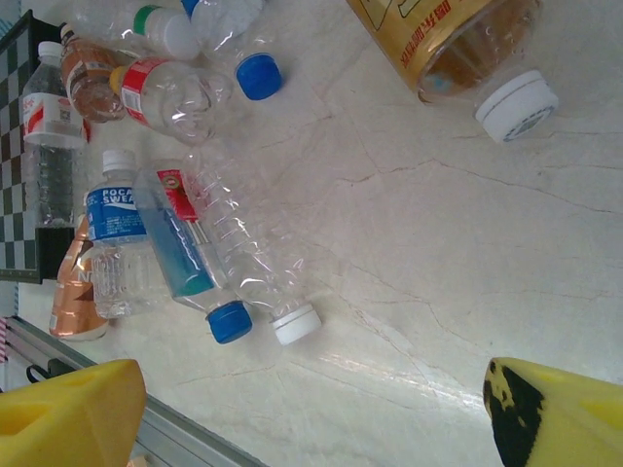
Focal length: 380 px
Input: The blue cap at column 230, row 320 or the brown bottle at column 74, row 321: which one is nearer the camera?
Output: the blue cap
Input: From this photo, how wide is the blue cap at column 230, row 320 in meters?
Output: about 0.03 meters
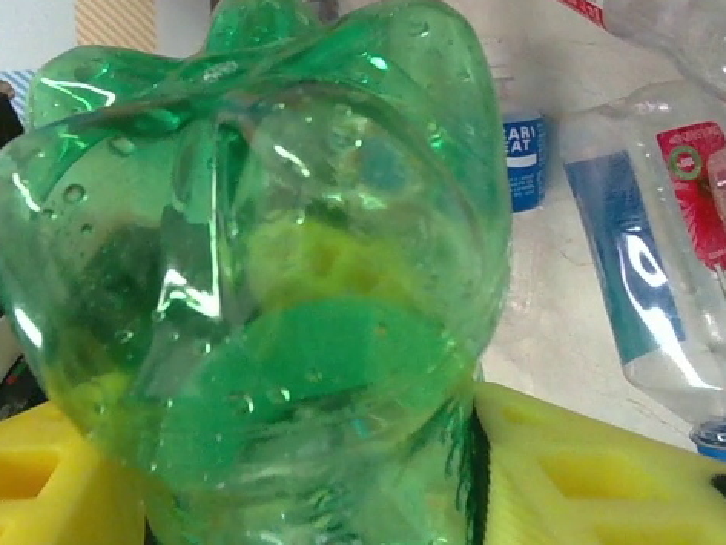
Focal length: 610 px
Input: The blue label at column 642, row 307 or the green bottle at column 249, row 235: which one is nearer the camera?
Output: the green bottle
